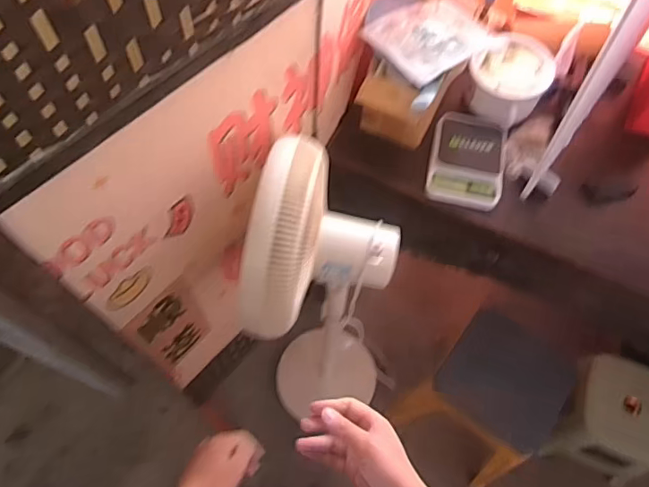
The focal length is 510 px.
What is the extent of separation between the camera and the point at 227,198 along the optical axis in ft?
2.836

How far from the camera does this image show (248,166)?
2.766ft

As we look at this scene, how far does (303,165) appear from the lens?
2.418 feet

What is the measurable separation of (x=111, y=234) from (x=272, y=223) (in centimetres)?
21.3

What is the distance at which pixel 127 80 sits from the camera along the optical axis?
544mm

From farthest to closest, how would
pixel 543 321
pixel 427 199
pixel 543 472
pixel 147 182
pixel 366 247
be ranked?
pixel 543 472 > pixel 543 321 > pixel 427 199 > pixel 366 247 > pixel 147 182

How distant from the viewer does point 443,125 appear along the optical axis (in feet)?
3.464

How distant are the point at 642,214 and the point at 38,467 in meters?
1.788

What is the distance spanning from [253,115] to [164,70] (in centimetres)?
20.1

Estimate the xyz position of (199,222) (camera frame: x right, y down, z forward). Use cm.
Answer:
(-20.5, -3.5, 83.6)

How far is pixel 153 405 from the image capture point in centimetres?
163.8

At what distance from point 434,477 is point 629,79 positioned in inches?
48.39

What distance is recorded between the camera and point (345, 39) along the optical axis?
90.5 centimetres

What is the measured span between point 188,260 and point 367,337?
46.02 inches

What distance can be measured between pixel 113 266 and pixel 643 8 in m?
1.102

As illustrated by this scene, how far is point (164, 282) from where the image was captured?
2.875ft

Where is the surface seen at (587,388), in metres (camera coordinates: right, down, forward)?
(0.711, 0.393, 1.370)

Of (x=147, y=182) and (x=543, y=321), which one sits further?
(x=543, y=321)

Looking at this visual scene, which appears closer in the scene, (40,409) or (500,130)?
(500,130)

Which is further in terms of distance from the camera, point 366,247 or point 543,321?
point 543,321

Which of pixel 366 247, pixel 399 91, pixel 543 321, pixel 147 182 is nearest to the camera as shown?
pixel 147 182

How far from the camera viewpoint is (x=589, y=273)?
997mm

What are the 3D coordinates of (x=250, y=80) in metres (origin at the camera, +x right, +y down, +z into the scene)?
(-0.102, -0.225, 0.700)
